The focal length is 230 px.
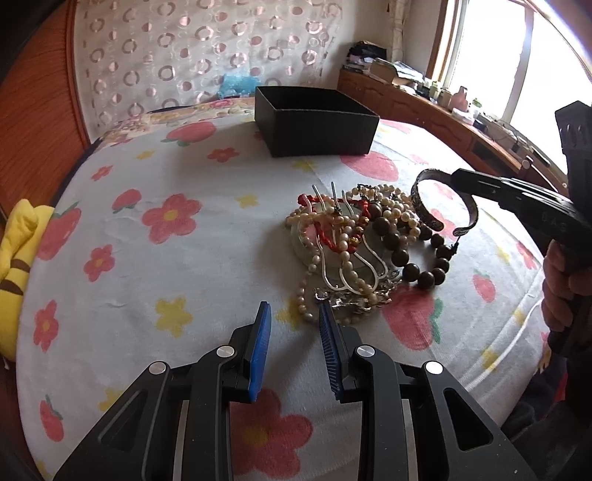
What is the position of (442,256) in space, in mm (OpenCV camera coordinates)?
(123, 4, 162)

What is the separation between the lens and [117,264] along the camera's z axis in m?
0.135

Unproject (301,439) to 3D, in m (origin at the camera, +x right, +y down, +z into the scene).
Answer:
(0.003, 0.096, 0.087)

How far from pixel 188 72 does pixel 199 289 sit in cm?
208.5

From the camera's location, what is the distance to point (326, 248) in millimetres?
148

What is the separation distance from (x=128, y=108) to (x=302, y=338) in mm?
2259

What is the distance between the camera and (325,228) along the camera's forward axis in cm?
15.1

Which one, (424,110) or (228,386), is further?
(424,110)

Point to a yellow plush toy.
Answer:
(19,252)

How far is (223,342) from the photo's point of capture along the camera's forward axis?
11.6 centimetres

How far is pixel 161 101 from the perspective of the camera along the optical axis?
138.4 cm

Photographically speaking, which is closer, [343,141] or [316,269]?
[316,269]

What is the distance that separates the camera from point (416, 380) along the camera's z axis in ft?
0.203

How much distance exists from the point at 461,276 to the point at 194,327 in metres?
0.214

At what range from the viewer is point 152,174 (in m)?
0.203

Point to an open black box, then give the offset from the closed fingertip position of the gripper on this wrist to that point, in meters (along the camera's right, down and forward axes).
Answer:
(315, 122), offset (0.020, -0.170, 0.080)

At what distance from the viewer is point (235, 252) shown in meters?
0.154

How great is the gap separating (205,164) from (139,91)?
2.016 m

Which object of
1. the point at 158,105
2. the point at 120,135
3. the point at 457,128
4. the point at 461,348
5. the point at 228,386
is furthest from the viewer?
the point at 158,105
